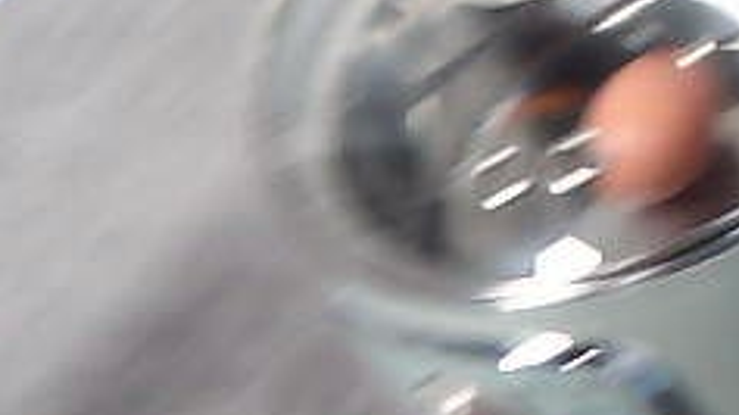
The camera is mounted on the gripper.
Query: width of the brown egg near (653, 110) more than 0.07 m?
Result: no
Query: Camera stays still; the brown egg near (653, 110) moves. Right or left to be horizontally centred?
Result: left
